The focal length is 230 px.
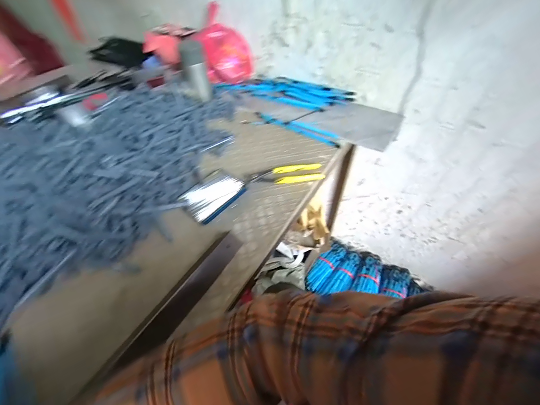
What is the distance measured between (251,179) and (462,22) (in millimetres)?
563

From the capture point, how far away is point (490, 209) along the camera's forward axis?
0.719 meters

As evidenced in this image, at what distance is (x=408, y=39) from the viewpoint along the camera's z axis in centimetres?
56.0

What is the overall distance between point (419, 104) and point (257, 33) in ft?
1.807

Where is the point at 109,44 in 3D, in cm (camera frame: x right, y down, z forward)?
(-70.3, -69.2, 102.8)

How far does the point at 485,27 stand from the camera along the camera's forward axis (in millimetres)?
511

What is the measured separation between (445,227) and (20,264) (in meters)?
1.120

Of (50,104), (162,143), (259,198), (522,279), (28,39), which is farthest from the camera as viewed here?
(28,39)

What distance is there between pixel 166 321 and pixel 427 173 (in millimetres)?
822

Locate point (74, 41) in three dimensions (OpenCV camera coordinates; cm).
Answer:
(-115.1, -94.8, 138.1)

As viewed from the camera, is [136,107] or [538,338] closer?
[538,338]

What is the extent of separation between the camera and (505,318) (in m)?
0.129

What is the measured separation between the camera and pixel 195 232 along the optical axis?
44.9 centimetres

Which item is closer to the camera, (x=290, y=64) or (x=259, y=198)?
(x=259, y=198)

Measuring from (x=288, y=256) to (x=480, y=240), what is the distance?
67.4cm

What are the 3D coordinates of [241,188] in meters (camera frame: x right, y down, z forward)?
(-0.061, -0.031, 0.504)

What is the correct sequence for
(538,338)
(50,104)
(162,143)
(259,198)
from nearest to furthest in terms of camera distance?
(538,338)
(259,198)
(162,143)
(50,104)

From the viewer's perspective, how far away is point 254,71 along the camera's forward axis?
85.0 centimetres

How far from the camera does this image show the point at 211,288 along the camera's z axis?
0.378 m

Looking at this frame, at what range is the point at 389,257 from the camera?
1.097m

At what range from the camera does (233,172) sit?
540 mm

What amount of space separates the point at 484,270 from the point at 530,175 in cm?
44.2

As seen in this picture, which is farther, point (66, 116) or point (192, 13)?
point (192, 13)
